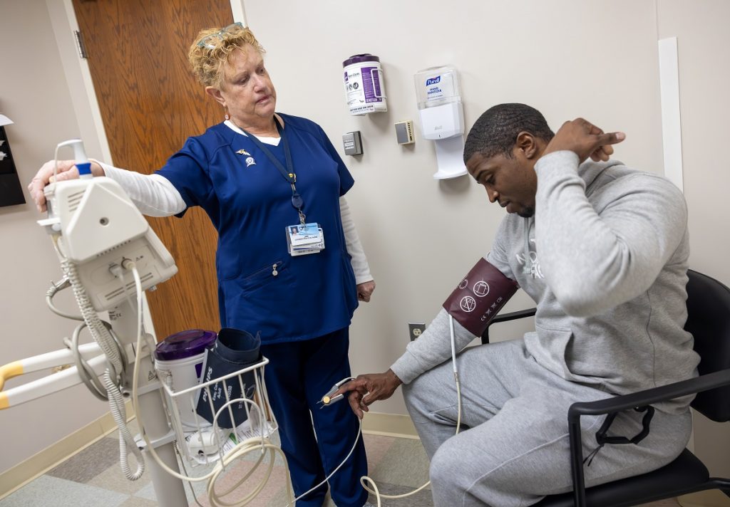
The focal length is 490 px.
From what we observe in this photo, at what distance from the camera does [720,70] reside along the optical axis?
4.50ft

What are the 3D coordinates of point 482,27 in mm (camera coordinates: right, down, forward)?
(393, -759, 1645)

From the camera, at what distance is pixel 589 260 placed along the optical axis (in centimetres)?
86

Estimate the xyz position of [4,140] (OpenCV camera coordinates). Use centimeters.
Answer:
(-165, -52, 225)

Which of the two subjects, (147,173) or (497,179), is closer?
(497,179)

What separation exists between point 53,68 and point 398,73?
1830 mm

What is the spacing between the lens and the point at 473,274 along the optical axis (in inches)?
54.6

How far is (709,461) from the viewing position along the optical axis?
5.12 ft

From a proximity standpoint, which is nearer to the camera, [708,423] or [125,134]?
[708,423]

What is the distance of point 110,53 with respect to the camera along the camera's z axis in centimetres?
241

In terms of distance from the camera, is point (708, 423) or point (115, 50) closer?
point (708, 423)

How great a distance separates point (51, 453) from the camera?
7.70 feet

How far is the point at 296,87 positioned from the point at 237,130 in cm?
60

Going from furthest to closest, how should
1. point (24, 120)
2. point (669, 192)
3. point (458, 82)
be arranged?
point (24, 120), point (458, 82), point (669, 192)

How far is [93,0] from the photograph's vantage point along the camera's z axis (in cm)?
239

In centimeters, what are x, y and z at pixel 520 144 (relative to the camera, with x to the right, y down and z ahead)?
(35, -25, 111)

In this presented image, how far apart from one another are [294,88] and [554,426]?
159 cm

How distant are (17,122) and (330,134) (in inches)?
60.3

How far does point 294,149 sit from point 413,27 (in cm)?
66

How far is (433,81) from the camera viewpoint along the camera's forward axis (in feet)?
5.49

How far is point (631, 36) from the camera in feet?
4.81

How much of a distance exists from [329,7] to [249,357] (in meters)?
1.51

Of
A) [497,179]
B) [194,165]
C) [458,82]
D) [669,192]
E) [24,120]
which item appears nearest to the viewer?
[669,192]
